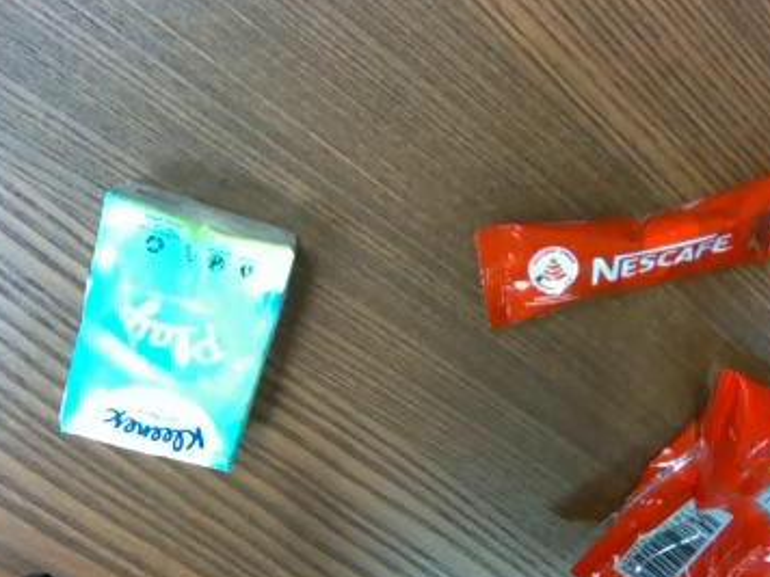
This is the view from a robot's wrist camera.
The width across the teal packet works out to 5.0 cm.
From the viewpoint of this photo, the teal packet is 18.6 cm away.
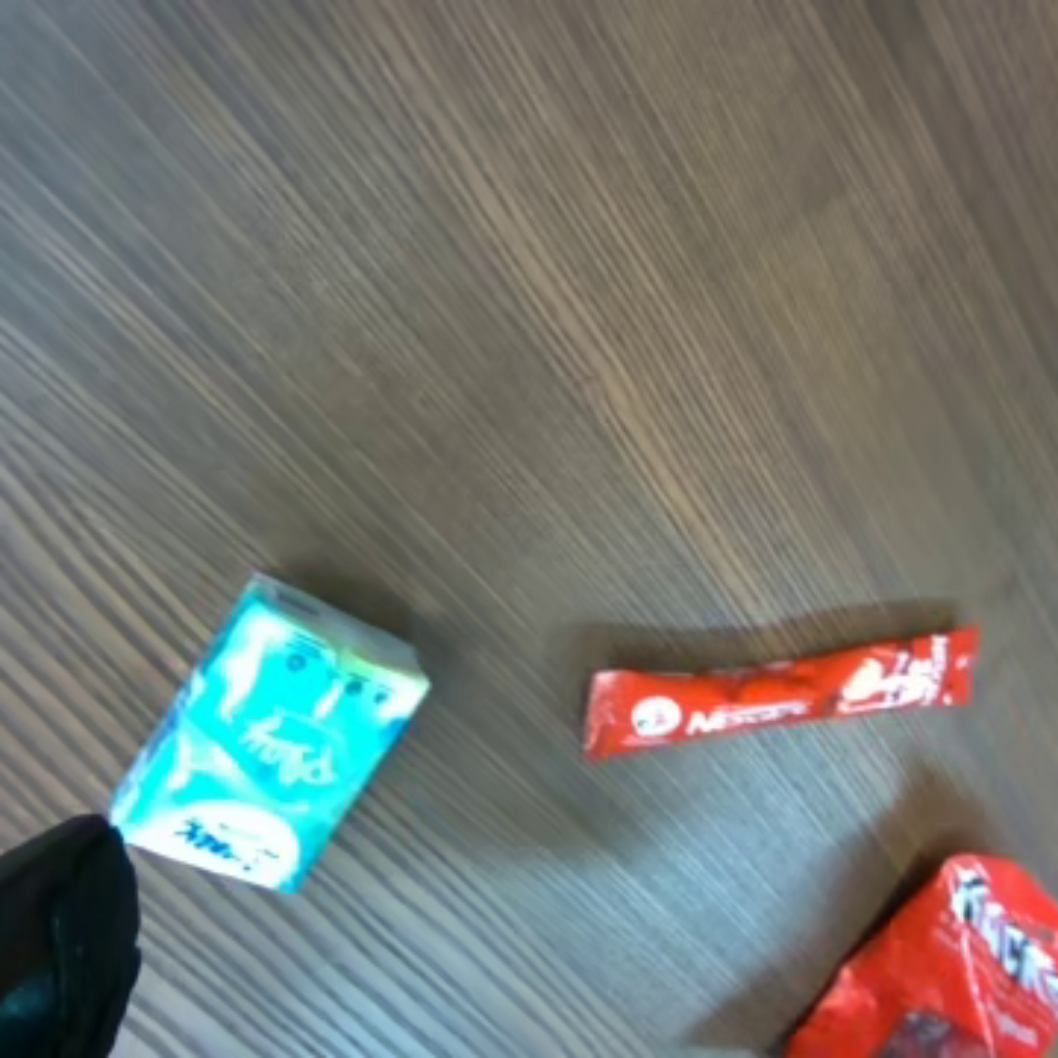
The width across the packet near (304, 689) works out to 5.2 cm.
From the viewpoint of this photo, the packet near (304, 689) is 24.0 cm away.
